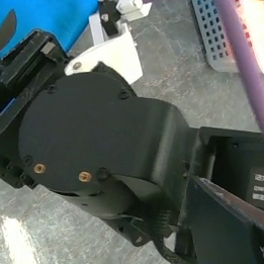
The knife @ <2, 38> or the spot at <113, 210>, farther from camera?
Depth comparison of the knife @ <2, 38> and the spot at <113, 210>: the farther is the knife @ <2, 38>.
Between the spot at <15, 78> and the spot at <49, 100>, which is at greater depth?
Between the spot at <15, 78> and the spot at <49, 100>, the greater distance from the camera belongs to the spot at <15, 78>.
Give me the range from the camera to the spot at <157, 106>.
The spot at <157, 106> appears at a camera distance of 6.5 in.
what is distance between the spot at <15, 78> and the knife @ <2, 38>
Taking depth into account, the spot at <15, 78> and the knife @ <2, 38> are 5.7 in apart.
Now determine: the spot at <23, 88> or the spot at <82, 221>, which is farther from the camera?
Of the two, the spot at <23, 88> and the spot at <82, 221>, the farther is the spot at <82, 221>.
